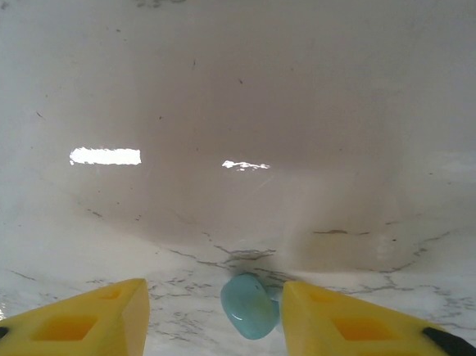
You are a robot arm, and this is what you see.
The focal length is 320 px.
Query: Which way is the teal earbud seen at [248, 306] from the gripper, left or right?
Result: right
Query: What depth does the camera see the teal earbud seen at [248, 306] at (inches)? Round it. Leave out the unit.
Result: 4
